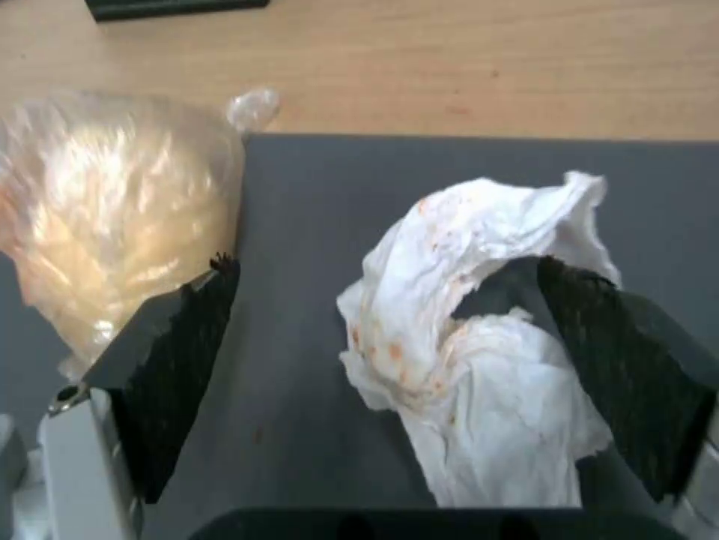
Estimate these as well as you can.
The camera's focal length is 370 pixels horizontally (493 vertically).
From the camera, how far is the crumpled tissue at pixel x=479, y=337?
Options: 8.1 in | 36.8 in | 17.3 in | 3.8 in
3.8 in
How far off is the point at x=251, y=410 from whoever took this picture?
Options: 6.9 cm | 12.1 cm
12.1 cm
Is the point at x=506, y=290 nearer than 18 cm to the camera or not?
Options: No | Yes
Yes
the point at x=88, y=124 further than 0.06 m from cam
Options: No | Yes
Yes
